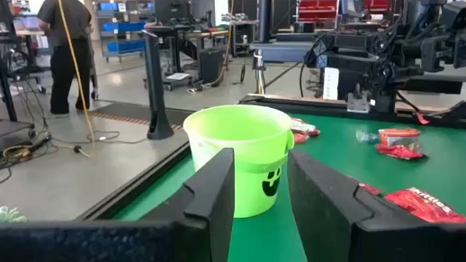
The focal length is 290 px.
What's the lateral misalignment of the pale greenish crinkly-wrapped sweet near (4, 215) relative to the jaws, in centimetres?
Left: 15.5 centimeters
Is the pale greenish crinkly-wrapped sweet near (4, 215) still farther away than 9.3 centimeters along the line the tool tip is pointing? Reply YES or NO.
NO
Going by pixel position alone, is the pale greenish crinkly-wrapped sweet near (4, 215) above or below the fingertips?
Below
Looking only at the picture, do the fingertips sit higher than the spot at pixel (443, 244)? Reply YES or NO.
YES
